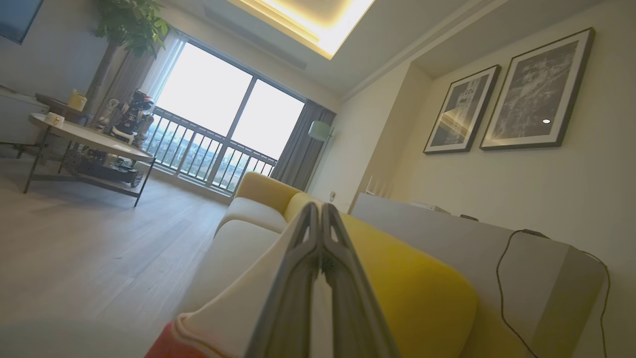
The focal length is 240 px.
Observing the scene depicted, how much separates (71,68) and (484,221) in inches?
139.94

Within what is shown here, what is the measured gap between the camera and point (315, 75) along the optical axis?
3273mm

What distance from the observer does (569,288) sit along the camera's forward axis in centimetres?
62.8

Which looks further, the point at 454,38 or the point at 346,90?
the point at 346,90

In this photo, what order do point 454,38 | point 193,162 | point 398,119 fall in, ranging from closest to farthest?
point 454,38 < point 398,119 < point 193,162

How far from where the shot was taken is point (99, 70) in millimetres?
2456

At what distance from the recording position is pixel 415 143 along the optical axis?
1922mm

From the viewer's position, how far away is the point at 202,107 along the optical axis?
10.975 ft

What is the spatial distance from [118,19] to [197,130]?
1441mm

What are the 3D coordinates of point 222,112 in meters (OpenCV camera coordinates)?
(-1.345, -0.833, 3.415)

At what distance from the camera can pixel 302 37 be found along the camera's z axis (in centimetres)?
248.8

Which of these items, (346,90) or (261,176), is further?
(346,90)

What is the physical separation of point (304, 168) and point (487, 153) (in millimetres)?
2582

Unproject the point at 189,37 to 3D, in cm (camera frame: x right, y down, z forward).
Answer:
(-167.7, -174.5, 310.3)

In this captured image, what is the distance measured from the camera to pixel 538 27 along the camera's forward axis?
1.251 meters

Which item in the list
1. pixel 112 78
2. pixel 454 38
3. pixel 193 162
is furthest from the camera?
pixel 193 162

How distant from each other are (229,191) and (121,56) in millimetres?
2062

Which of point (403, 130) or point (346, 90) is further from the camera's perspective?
point (346, 90)

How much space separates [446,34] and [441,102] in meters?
0.467

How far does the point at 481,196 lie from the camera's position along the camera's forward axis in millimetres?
1197

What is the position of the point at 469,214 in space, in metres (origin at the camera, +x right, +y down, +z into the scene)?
(0.781, 0.225, 1.220)

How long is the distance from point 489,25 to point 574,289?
57.16 inches

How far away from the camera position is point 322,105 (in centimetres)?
346.6
